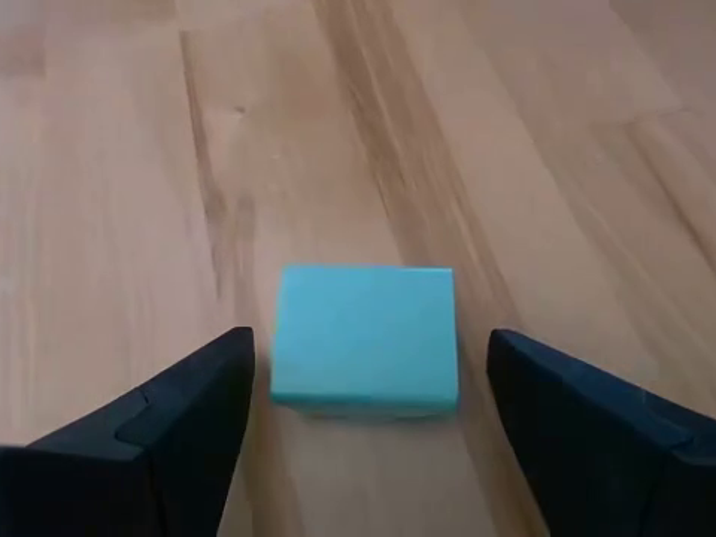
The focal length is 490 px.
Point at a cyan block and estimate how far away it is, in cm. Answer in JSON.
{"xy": [366, 342], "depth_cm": 9.5}
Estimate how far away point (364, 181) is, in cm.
13.4
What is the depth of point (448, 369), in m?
0.092
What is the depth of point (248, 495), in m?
0.101
